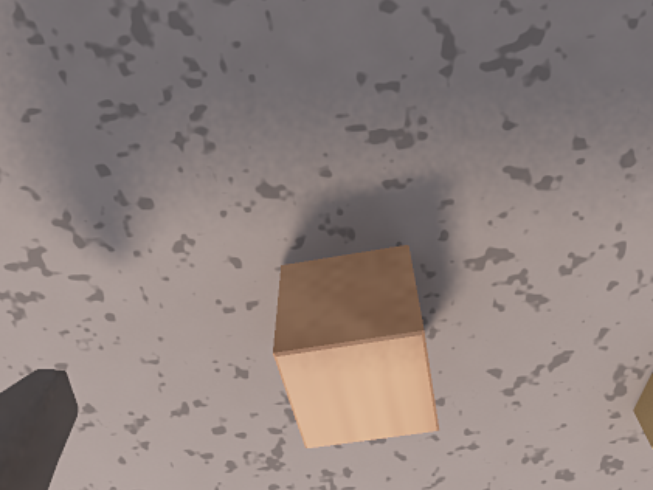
Between the cube @ (354,348) and the point at (373,6), the distance is 4.9 centimeters.
In this photo, of the point at (73,290) and the point at (373,6), the one closer to the camera is the point at (373,6).
In this photo, of the point at (484,287) and the cube @ (354,348), the one closer to the camera is the cube @ (354,348).
The range from the camera to the point at (639,3) is 9.0 centimeters.
The depth of the point at (537,459) is 14.8 centimeters.
The range from the camera to the point at (559,489) is 15.4 centimeters.
From the viewpoint of this photo, the point at (456,245) is 11.3 centimeters away.
The segment joining the point at (559,489) and the point at (639,3) has a length of 11.3 centimeters.
